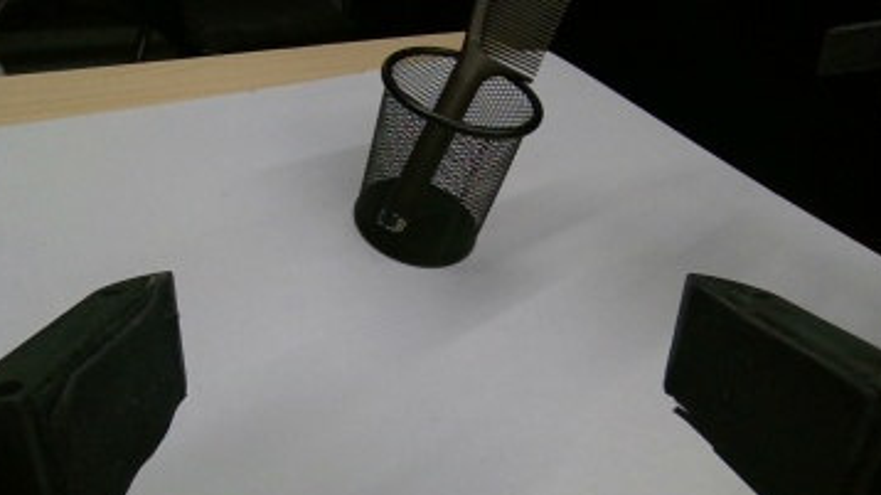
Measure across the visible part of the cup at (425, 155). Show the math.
True size ~ 7.4 cm
Endpoints: (375, 134), (498, 186)
Size in the image = sqrt((498 - 375)**2 + (186 - 134)**2) = 134 px
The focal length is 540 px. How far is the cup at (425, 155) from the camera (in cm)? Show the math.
Depth = focal length * true size / size in the image = 540 * 7.4 / 134 = 29.8 cm
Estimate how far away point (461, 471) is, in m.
0.244
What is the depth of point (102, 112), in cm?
36.0
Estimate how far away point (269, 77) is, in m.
0.484
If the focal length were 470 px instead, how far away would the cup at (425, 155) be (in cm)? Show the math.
Depth = focal length * true size / size in the image = 470 * 7.4 / 134 = 26.0 cm
